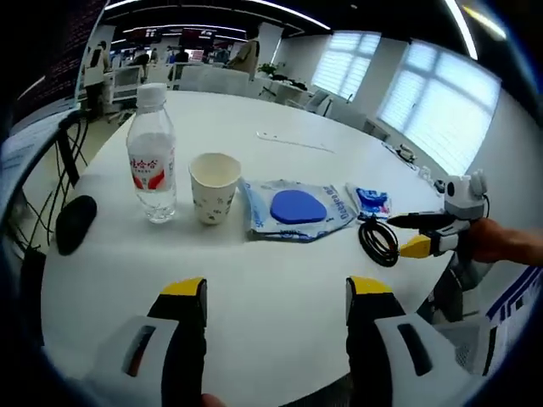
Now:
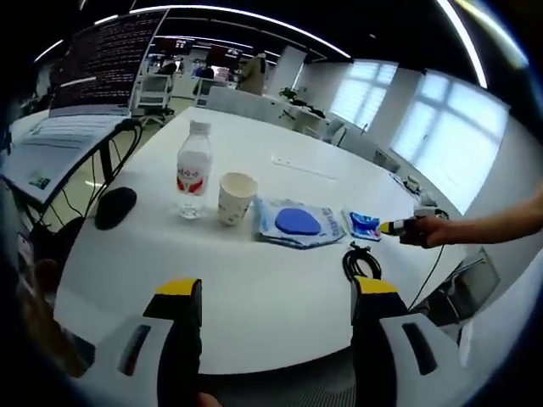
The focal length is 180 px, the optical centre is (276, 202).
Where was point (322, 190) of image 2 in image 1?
[318, 164]
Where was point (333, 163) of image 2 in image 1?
[323, 134]
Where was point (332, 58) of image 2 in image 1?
[310, 32]
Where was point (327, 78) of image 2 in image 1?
[307, 51]
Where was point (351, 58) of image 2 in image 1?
[331, 29]
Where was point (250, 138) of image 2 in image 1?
[230, 114]
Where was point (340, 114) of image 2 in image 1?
[323, 85]
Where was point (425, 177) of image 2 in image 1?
[416, 145]
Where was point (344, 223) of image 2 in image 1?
[350, 202]
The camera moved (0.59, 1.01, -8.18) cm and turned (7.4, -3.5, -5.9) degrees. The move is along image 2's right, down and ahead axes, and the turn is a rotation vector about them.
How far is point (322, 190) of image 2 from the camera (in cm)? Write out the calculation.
Same point in image 1: (318, 164)
Lens distortion: small
With the camera's turn undone = (318, 164) rotated by (-7.4, 3.5, 5.9) degrees = (331, 192)
Disparity in x = 331 - 322 = 9 px, too small to triangulate
Estimated depth ≈ 58.4 cm
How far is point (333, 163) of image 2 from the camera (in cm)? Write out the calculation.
Same point in image 1: (323, 134)
Lens distortion: too large to triangulate
Estimated depth ≈ 89.2 cm
